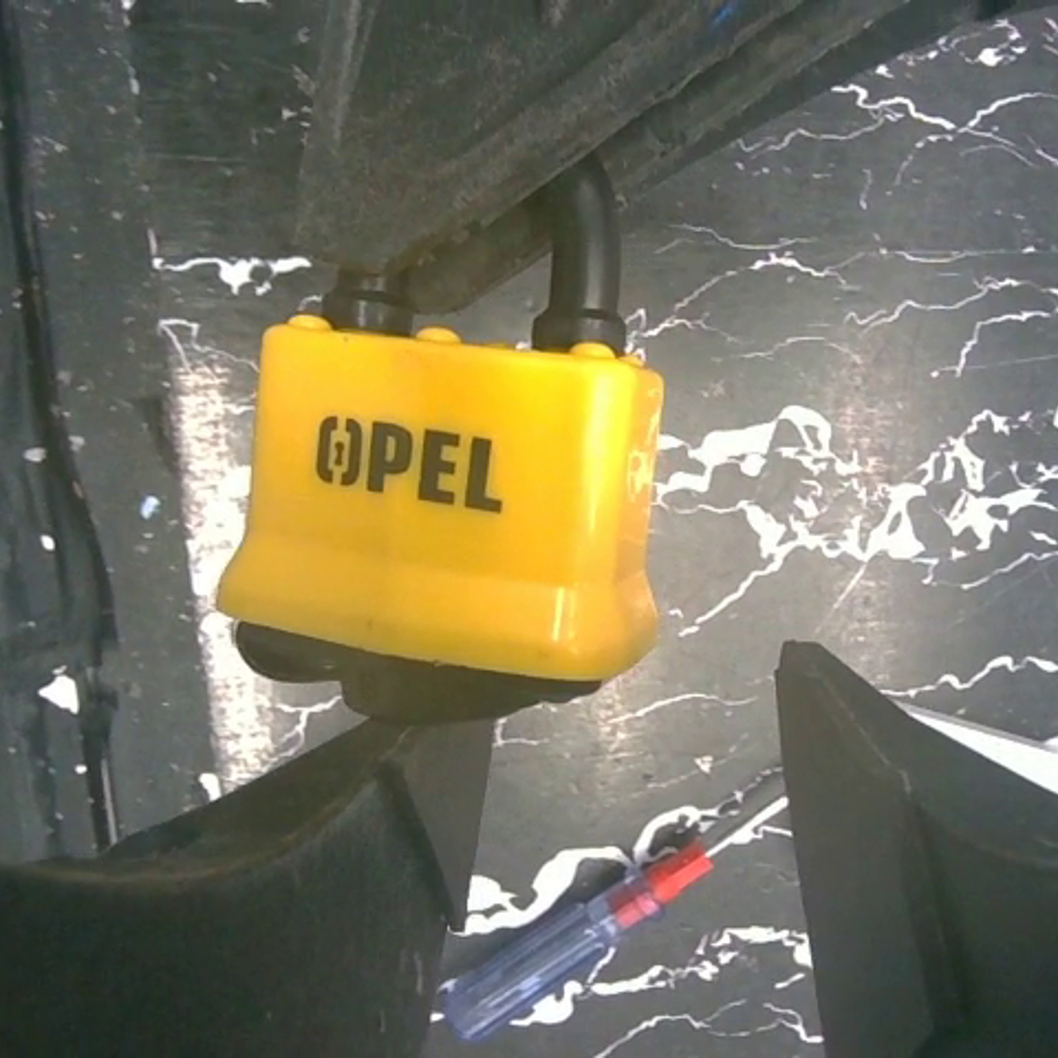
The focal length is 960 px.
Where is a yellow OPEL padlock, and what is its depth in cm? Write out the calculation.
Pixel: (444, 549)
Opposite edges: (257, 435), (656, 443)
Size in pixels = √((656 - 257)² + (443 - 435)²) = 399 px
Physical size ≈ 4.4 cm
Distance = focal length × physical size / size in pixels = 960 × 4.4 / 399 = 10.6 cm
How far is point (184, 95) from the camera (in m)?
0.282
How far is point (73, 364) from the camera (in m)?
0.286
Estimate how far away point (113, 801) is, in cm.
30.4
